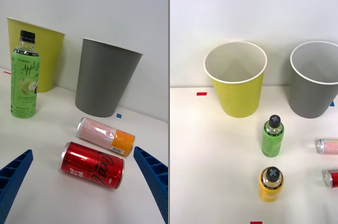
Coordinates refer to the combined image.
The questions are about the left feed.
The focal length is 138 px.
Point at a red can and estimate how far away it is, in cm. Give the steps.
Pixel: (92, 165)
Endpoints: (62, 155), (122, 175)
Apparent size = √((122 − 62)² + (175 − 155)²) = 63 px
True size ≈ 10.4 cm
Distance from the camera = focal length × true size ÷ apparent size = 138 × 10.4 ÷ 63 = 22.8 cm
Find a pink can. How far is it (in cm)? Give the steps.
Pixel: (106, 136)
Endpoints: (78, 125), (132, 147)
Apparent size = √((132 − 78)² + (147 − 125)²) = 58 px
True size ≈ 13.3 cm
Distance from the camera = focal length × true size ÷ apparent size = 138 × 13.3 ÷ 58 = 31.6 cm
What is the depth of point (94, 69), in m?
0.407
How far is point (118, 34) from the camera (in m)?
0.515
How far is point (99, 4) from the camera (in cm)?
49.6
